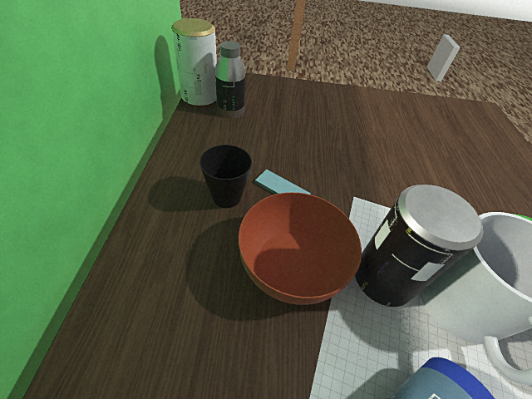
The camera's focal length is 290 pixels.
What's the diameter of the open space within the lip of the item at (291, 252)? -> Roughly 12.0 centimeters.
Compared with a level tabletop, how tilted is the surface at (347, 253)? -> Roughly 68 degrees.
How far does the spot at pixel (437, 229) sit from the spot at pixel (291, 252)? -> Roughly 15.5 centimeters.
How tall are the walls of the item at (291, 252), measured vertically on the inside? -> Roughly 4.8 centimeters.
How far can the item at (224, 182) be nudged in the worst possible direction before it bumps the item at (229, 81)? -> Roughly 15.1 centimeters.
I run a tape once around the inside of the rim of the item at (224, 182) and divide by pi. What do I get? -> Roughly 5.7 centimeters.
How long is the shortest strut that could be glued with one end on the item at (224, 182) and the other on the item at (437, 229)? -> Roughly 14.9 centimeters.
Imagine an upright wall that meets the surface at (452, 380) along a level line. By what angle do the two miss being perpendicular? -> Roughly 31 degrees.
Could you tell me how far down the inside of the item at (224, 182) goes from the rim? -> Roughly 5.7 centimeters.
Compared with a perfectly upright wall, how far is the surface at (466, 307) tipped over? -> Roughly 1 degree.
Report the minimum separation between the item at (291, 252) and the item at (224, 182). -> Roughly 3.4 centimeters.
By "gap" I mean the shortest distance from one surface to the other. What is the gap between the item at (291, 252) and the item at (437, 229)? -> Roughly 0.8 centimeters.
